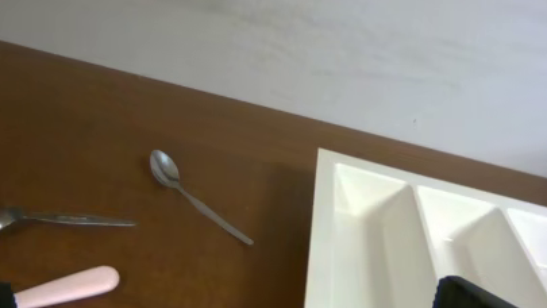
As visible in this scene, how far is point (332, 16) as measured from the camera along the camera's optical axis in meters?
0.56

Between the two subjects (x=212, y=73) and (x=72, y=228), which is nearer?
(x=72, y=228)

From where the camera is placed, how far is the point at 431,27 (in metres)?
0.55

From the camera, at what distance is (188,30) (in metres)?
0.60

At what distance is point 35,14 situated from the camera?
623mm

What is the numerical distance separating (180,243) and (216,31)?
0.34 metres

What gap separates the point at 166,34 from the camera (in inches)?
23.75

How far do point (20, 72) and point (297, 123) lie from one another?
386mm

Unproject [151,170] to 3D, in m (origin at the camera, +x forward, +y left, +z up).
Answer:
(0.428, 0.122, -0.017)

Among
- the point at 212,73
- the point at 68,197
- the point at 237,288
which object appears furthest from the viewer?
the point at 212,73

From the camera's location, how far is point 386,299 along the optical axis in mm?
355

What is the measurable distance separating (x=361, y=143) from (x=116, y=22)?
15.07 inches

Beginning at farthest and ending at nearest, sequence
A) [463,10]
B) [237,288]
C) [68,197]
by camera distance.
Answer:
1. [463,10]
2. [68,197]
3. [237,288]

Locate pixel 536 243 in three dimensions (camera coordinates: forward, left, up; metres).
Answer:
(0.433, -0.243, -0.083)

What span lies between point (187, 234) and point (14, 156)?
19.5 centimetres

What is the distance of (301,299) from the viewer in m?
0.34

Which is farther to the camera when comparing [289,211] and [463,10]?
[463,10]

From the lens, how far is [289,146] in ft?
1.78

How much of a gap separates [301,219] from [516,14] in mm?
349

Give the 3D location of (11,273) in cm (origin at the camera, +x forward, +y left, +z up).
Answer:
(28.9, 18.3, -8.4)

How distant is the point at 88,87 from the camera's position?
567mm

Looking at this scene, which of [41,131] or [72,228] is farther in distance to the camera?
[41,131]

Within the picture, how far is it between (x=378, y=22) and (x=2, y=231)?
0.47 m
